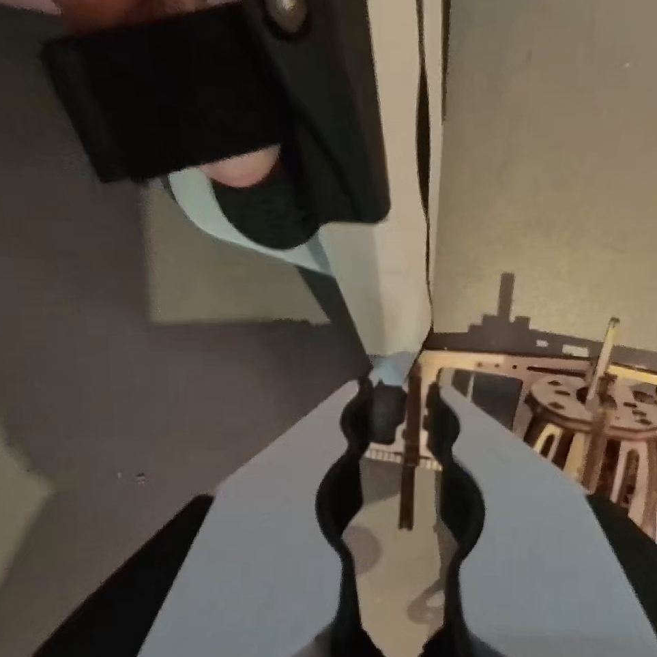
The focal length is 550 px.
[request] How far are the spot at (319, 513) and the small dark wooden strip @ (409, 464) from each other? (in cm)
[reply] About 8.0 cm apart.
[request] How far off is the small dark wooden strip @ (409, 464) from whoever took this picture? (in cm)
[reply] The camera is 16.2 cm from the small dark wooden strip @ (409, 464).
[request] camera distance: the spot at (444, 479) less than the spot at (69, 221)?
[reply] Yes
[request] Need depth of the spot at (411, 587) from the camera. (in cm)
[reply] The depth is 18.4 cm.
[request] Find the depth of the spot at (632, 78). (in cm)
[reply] About 16.3 cm from the camera.
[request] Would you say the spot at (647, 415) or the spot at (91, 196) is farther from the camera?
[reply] The spot at (91, 196) lies farther out.
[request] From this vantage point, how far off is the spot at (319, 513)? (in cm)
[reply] Roughly 8.8 cm from the viewpoint.
